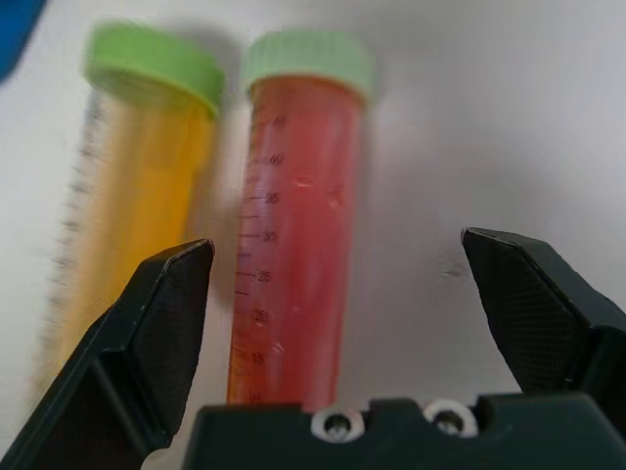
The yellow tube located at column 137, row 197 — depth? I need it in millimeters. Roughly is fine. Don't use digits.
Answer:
one hundred four millimetres
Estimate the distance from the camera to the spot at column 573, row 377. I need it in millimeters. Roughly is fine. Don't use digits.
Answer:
sixty-four millimetres
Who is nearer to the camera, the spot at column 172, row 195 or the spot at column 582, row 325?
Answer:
the spot at column 582, row 325
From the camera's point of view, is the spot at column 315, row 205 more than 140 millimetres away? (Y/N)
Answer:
N
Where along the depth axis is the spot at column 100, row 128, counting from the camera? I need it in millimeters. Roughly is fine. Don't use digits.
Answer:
one hundred seventeen millimetres
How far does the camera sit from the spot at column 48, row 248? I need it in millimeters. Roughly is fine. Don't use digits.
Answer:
one hundred twelve millimetres
